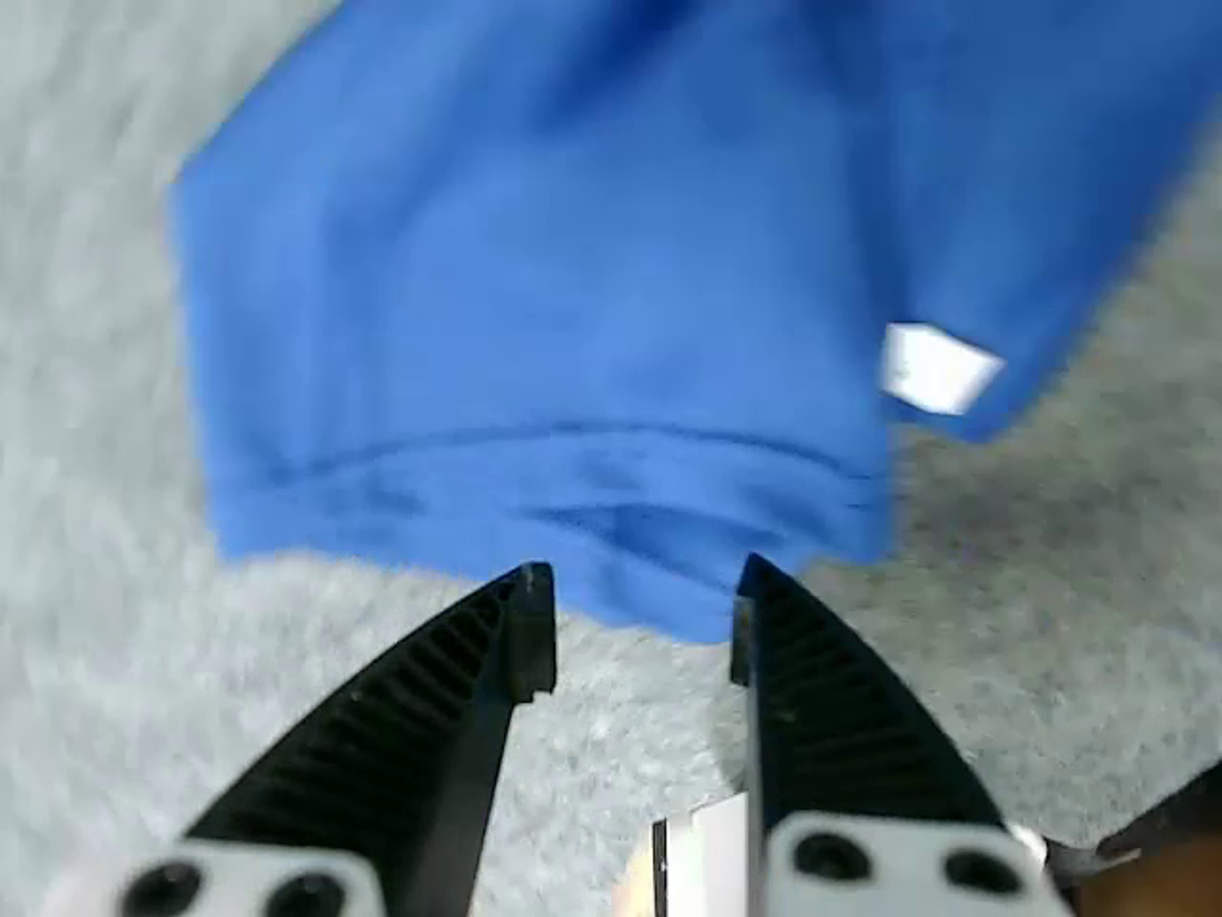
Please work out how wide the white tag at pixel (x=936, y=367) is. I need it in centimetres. About 1.7 cm.
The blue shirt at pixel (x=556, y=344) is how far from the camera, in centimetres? About 19.8 cm.
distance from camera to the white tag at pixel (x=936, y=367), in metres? About 0.197 m.
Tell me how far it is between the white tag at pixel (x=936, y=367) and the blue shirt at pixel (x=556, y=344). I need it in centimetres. About 8.6 cm.
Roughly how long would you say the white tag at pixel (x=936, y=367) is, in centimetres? About 2.5 cm.
